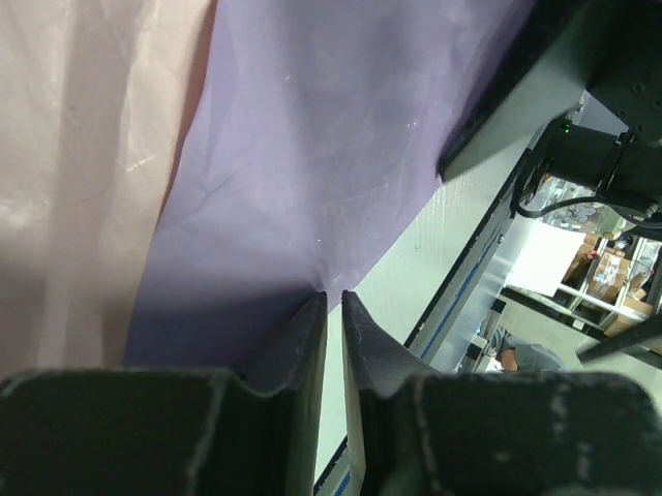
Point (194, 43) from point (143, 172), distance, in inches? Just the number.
1.0
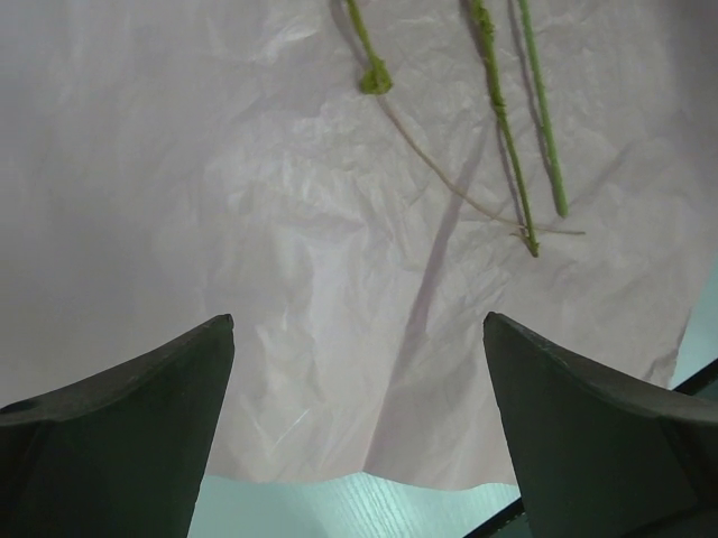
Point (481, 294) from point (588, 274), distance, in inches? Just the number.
3.7
